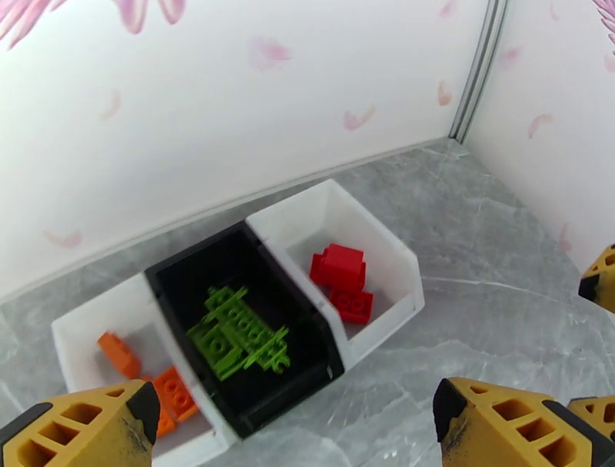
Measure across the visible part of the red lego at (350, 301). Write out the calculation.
Actual size ~ 3.4 cm
Edge pixels: (347, 321), (352, 291)
Size in the image = sqrt((352 - 347)**2 + (321 - 291)**2) = 30 px
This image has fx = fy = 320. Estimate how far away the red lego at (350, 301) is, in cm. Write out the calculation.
Depth = focal length * actual size / size in the image = 320 * 3.4 / 30 = 36.3 cm
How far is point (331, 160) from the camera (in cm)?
52.9
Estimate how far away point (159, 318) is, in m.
0.262
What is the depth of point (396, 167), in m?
0.533
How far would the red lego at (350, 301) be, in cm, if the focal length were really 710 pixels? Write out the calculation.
Depth = focal length * actual size / size in the image = 710 * 3.4 / 30 = 80.5 cm
